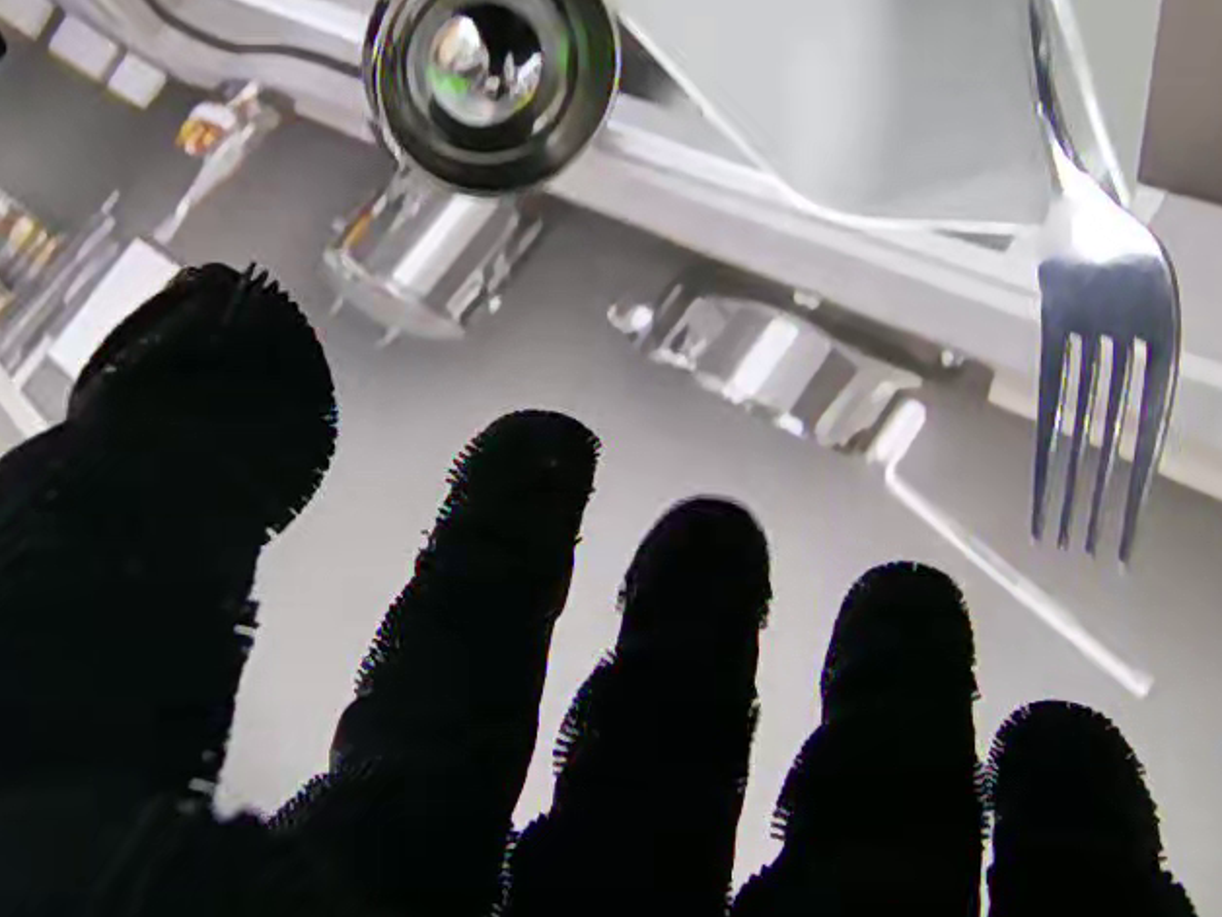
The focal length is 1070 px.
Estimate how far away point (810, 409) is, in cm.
42.7
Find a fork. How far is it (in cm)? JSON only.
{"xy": [1106, 263], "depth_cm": 15.9}
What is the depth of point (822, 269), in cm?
46.0
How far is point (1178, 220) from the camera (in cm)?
39.4
